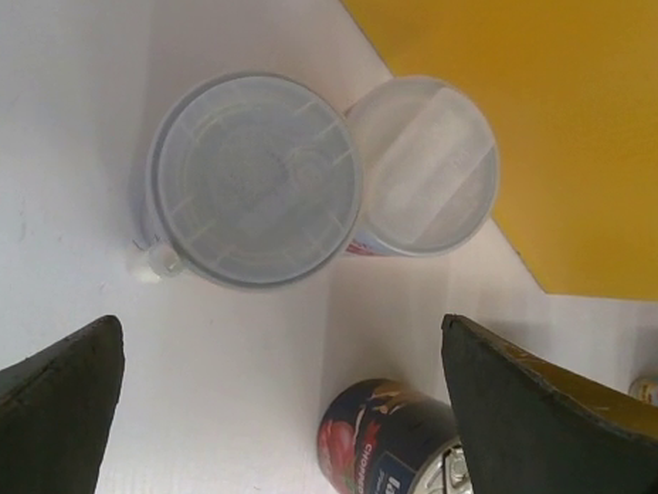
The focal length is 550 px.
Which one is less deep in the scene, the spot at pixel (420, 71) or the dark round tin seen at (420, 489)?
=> dark round tin seen at (420, 489)
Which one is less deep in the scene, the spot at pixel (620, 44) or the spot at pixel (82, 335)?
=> spot at pixel (82, 335)
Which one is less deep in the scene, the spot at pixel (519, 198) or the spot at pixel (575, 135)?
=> spot at pixel (575, 135)
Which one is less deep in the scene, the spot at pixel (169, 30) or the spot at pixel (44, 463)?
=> spot at pixel (44, 463)
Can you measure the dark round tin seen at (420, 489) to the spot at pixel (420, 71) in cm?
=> 21.6
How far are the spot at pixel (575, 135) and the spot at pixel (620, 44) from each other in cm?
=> 5.2
